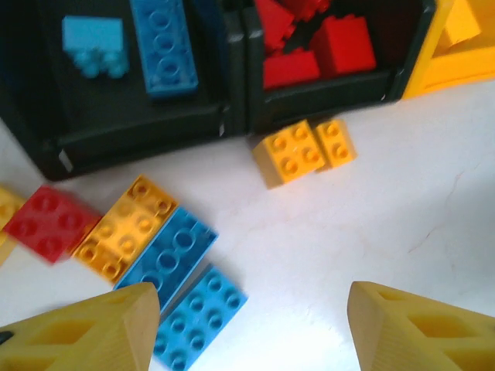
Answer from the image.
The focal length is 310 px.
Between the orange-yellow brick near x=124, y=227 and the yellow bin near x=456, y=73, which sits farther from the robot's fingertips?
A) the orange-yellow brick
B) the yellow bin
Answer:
B)
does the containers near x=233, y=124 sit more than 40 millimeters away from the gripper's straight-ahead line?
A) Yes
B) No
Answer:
B)
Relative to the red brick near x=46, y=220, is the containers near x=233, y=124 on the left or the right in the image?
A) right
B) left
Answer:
A)
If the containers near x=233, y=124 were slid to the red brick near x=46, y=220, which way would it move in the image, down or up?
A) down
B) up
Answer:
A)
